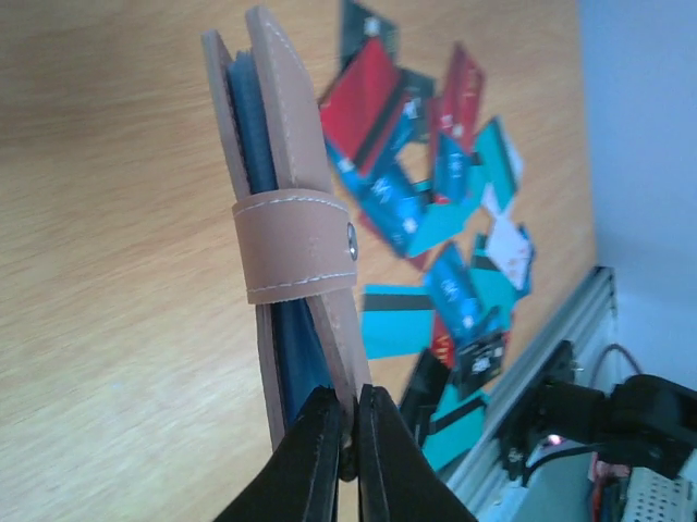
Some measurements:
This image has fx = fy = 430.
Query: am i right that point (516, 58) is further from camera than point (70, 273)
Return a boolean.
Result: True
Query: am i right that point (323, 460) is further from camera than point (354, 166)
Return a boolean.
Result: False
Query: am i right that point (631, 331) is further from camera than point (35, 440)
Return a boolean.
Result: True
